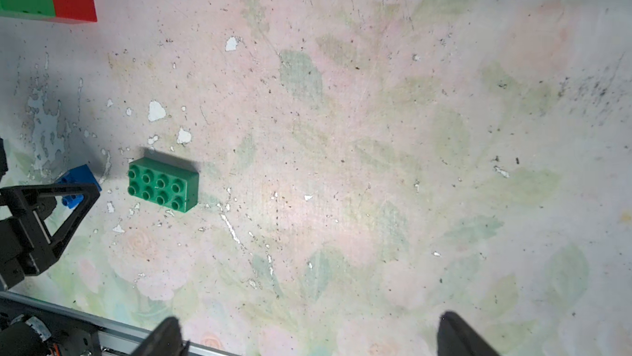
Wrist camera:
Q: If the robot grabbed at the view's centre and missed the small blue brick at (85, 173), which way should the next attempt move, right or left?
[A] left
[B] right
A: [A] left
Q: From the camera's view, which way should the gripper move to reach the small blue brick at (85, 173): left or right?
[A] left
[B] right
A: [A] left
